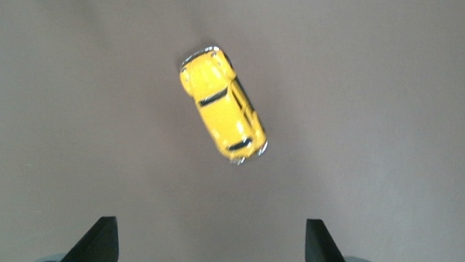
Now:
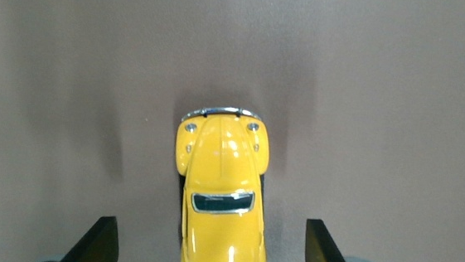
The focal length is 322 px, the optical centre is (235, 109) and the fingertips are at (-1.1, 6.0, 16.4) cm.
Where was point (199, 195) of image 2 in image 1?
[201, 99]
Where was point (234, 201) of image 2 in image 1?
[218, 95]
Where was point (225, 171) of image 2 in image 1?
[207, 81]
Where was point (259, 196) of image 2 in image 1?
[231, 87]
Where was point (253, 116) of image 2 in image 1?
[213, 49]
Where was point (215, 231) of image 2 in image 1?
[216, 114]
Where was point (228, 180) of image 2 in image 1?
[212, 87]
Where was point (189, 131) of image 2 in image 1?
[184, 71]
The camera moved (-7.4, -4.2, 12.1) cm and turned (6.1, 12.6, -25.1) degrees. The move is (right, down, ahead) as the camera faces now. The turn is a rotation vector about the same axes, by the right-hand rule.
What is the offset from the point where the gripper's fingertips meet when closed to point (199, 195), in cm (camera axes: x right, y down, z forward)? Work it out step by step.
Same point in image 1: (201, 99)
Lens distortion: small
Corrected for the turn = (201, 99) rotated by (-6.1, -12.6, 25.1) degrees = (129, 103)
Disparity in y = 103 - 195 = -92 px
Pixels from centre = 103 - 109 = -6 px
Depth = (focal length × move down - pixels from centre × move ahead) / disparity = (322 × (-4.2) - (-6) × 12.1) / (-92) = (-1352.4 - (-72.6)) / (-92) = -1279.8 / (-92) = 13.9 cm
Right of the camera = (x - centre x) × depth / focal length = (199 - 235) × 13.9 / 322 = -1.6 cm
Down from the camera = (y - centre y) × depth / focal length = (195 - 109) × 13.9 / 322 = 3.7 cm
From the fingertips = (right, down, depth) - fingertips = (-1.6, 3.7, 13.9) - (-1.1, 6.0, 16.4) = (-0.5, -2.3, -2.5) cm
If I closed now, would that point be between the fingertips? no
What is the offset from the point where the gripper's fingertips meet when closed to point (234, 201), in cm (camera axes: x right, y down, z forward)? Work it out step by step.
Same point in image 1: (218, 95)
Lens distortion: small
Corrected for the turn = (218, 95) rotated by (-6.1, -12.6, 25.1) degrees = (148, 107)
Disparity in y = 107 - 201 = -94 px
Pixels from centre = 107 - 109 = -2 px
Depth = (focal length × move down - pixels from centre × move ahead) / disparity = (322 × (-4.2) - (-2) × 12.1) / (-94) = (-1352.4 - (-24.2)) / (-94) = -1328.2 / (-94) = 14.1 cm
Right of the camera = (x - centre x) × depth / focal length = (234 - 235) × 14.1 / 322 = 0.0 cm
Down from the camera = (y - centre y) × depth / focal length = (201 - 109) × 14.1 / 322 = 4.0 cm
From the fingertips = (right, down, depth) - fingertips = (0.0, 4.0, 14.1) - (-1.1, 6.0, 16.4) = (1.1, -2.0, -2.3) cm
If I closed now, would that point be between the fingertips? no
